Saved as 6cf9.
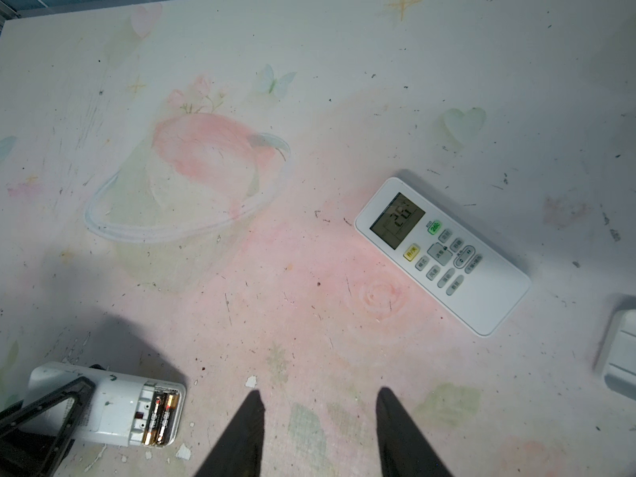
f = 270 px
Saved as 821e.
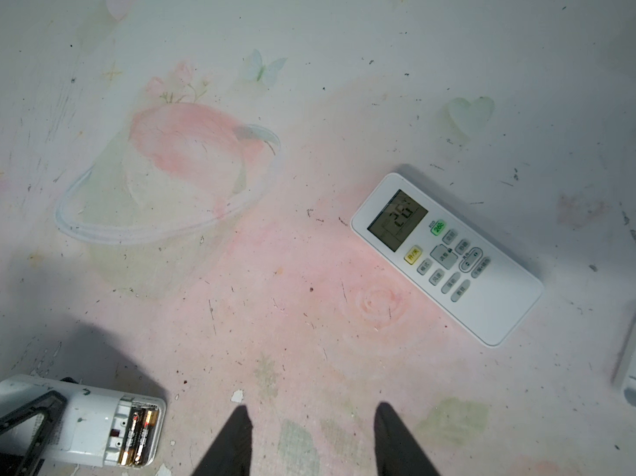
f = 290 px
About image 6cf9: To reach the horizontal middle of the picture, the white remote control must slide left.
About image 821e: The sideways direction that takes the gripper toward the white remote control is right.
